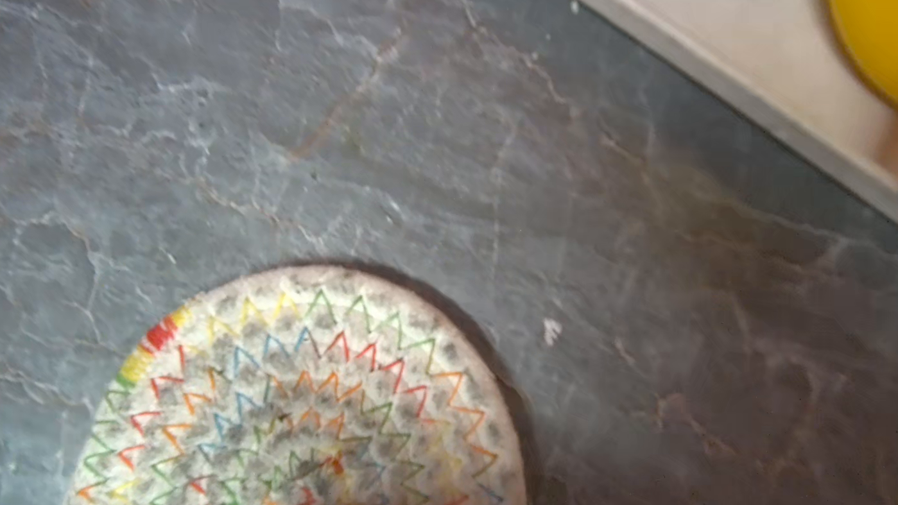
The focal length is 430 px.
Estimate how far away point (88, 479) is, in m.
0.098
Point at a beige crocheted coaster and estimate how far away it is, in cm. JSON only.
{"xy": [295, 448], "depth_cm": 10.0}
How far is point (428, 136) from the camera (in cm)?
11.1
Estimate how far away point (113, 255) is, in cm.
10.7
